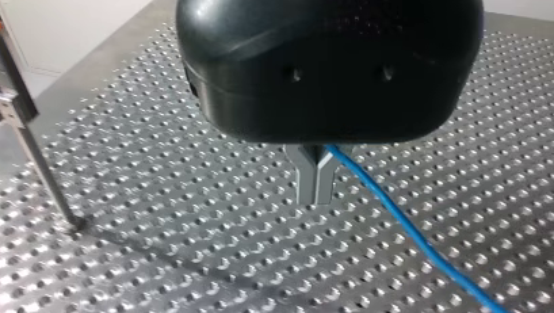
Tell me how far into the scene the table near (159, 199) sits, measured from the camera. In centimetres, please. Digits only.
33.6
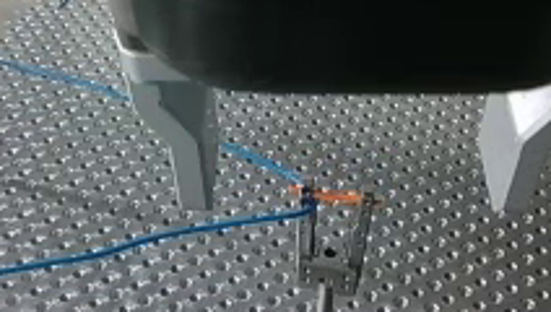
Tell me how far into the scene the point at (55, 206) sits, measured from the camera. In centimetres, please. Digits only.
57.4
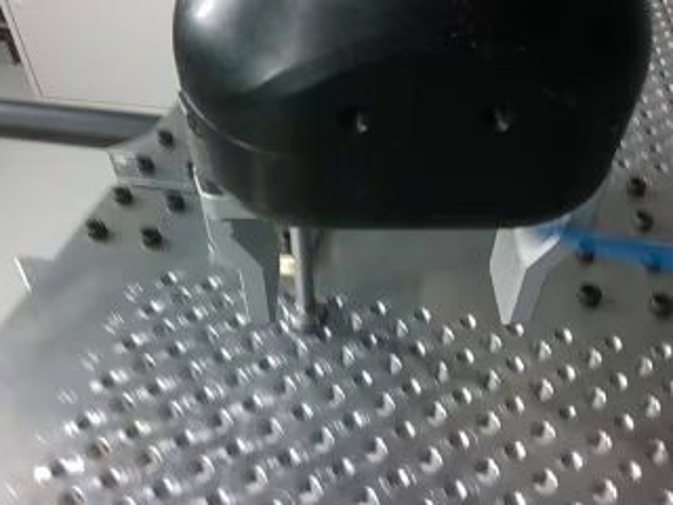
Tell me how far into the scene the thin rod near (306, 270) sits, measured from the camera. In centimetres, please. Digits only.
26.2
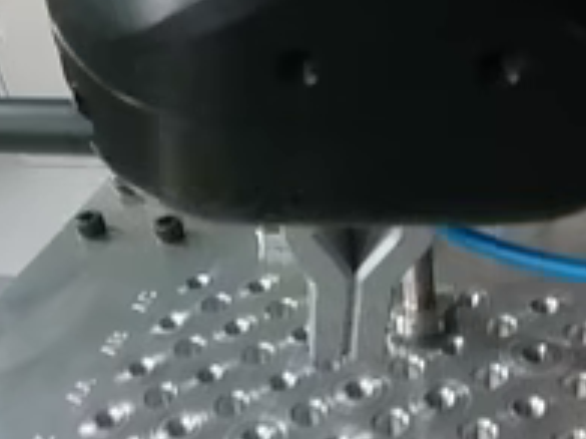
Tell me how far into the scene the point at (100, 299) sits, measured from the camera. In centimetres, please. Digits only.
27.4
